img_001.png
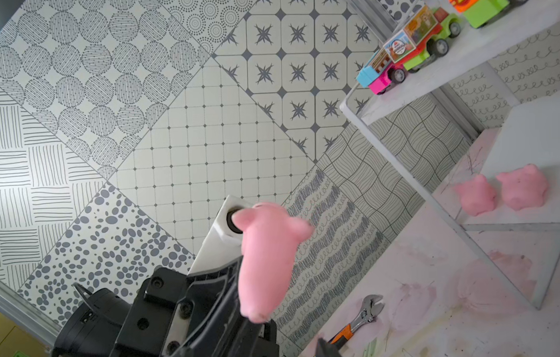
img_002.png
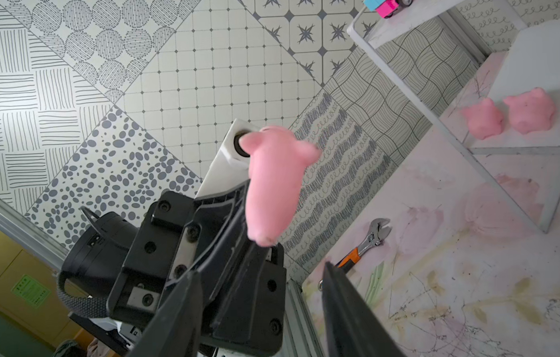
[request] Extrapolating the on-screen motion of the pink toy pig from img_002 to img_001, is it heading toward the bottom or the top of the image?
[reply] The bottom.
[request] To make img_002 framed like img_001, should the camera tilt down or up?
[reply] Up.
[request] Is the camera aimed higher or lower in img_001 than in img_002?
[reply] Higher.
